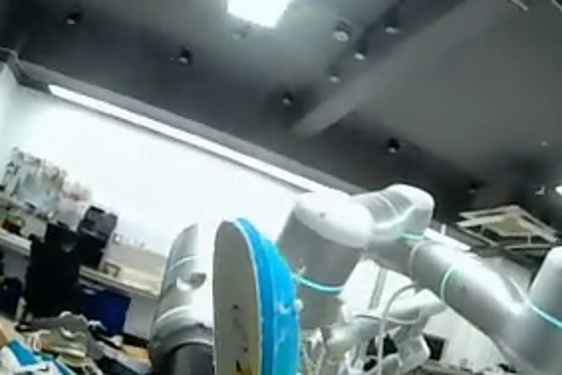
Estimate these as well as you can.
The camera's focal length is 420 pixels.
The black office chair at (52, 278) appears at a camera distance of 3161 mm.
